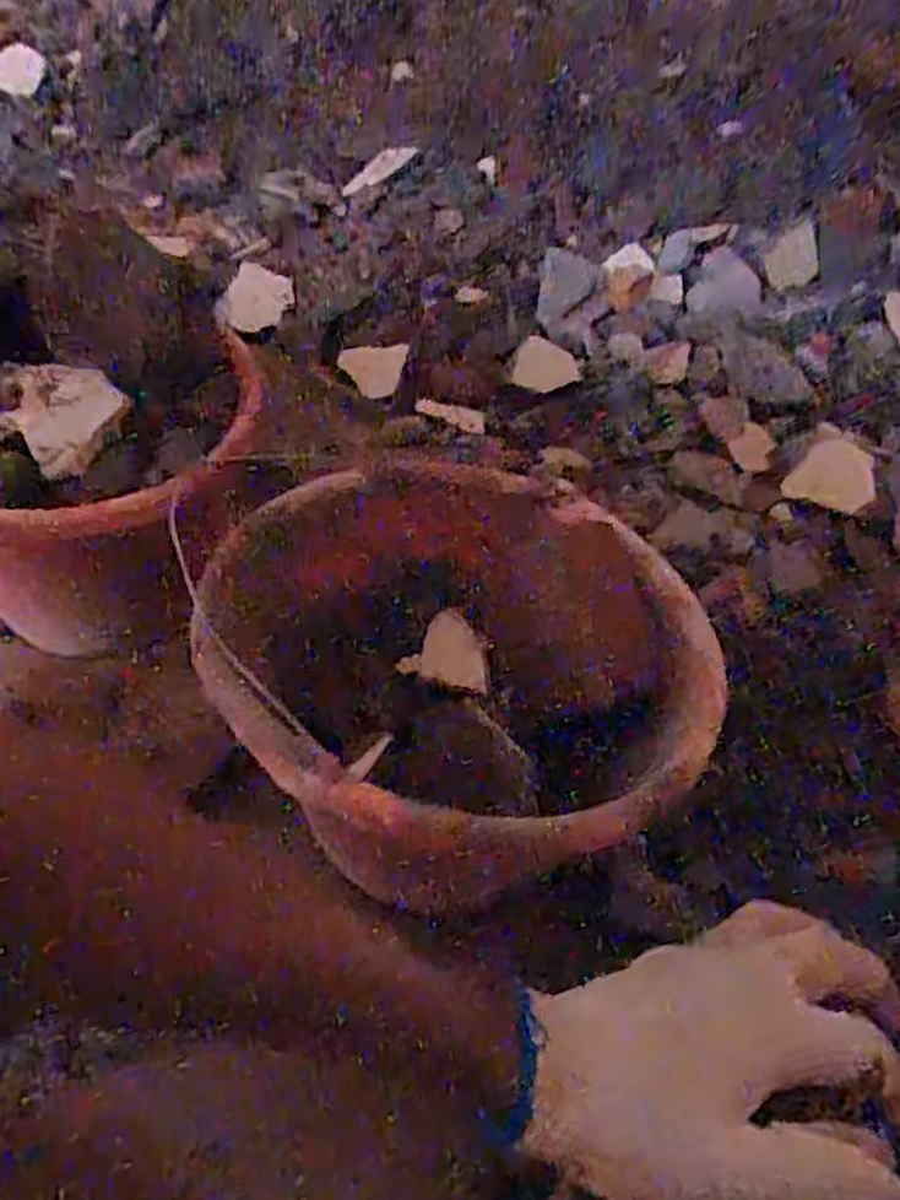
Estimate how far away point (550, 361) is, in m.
0.770
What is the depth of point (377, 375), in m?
0.801
